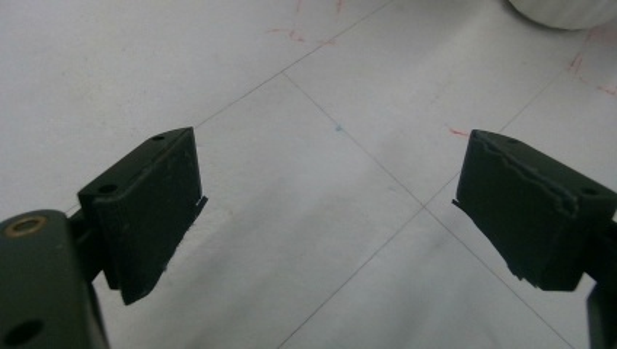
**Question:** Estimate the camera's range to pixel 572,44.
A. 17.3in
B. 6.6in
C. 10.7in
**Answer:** B

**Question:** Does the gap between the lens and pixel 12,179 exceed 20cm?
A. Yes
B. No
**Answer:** B

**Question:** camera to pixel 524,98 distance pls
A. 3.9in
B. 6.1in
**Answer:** B

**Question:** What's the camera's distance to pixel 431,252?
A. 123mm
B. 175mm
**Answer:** A

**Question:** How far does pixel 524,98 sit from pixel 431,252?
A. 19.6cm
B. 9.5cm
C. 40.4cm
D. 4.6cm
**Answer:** B

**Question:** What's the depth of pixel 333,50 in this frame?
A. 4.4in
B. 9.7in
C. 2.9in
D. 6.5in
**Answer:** D

